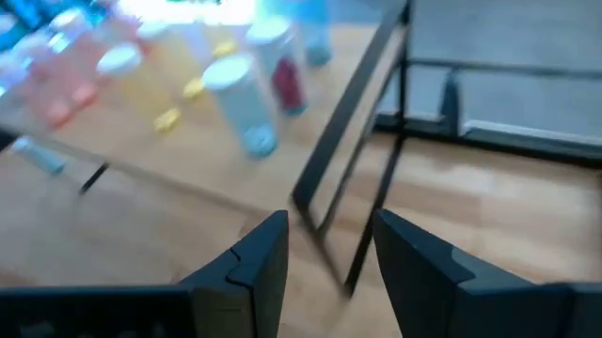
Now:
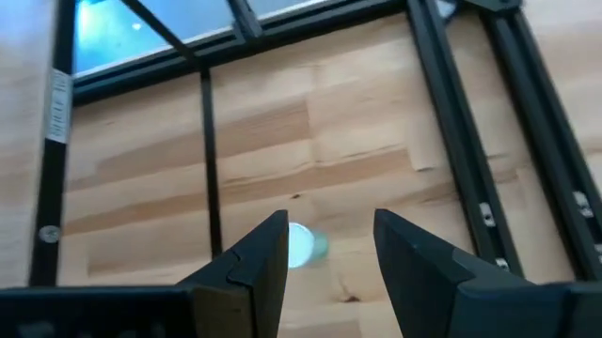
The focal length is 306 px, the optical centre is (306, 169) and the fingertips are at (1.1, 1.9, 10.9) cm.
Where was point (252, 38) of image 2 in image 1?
[455, 135]
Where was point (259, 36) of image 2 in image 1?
[460, 136]
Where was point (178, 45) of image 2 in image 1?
[404, 112]
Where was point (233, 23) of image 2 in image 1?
[447, 117]
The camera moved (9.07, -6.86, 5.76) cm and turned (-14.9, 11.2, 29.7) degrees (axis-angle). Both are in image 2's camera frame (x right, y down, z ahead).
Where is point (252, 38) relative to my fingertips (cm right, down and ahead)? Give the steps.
Match in image 1: (455, 135)
Lens distortion: small
With the camera's turn undone = (455, 135) rotated by (14.9, -11.2, -29.7) degrees = (342, 0)
Shift in x = 342 − 252 = 90 px
Pixels from centre = 342 − 306 = 36 px
Depth = (focal length × move right − pixels from centre × move ahead) / shift = (306 × 9.07 − 36 × 5.76) / 90 = (2775.42 − 207.36) / 90 = 2568.06 / 90 = 28.5 cm
Right of the camera ≈ -5.1 cm
Down from the camera ≈ -12.4 cm
From the fingertips = (right, down, depth) − fingertips = (-5.1, -12.4, 28.5) − (1.1, 1.9, 10.9) = (-6.2, -14.3, 17.6) cm
Is that point where the fingertips would close? no
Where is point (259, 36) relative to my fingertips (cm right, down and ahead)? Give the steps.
Match in image 1: (460, 136)
Lens distortion: small
With the camera's turn undone = (460, 136) rotated by (14.9, -11.2, -29.7) degrees = (347, -1)
Shift in x = 347 − 259 = 88 px
Pixels from centre = 347 − 306 = 41 px
Depth = (focal length × move right − pixels from centre × move ahead) / shift = (306 × 9.07 − 41 × 5.76) / 88 = (2775.42 − 236.16) / 88 = 2539.26 / 88 = 28.9 cm
Right of the camera ≈ -4.5 cm
Down from the camera ≈ -12.7 cm
From the fingertips = (right, down, depth) − fingertips = (-4.5, -12.7, 28.9) − (1.1, 1.9, 10.9) = (-5.6, -14.6, 18.0) cm
Is that point where the fingertips would close? no
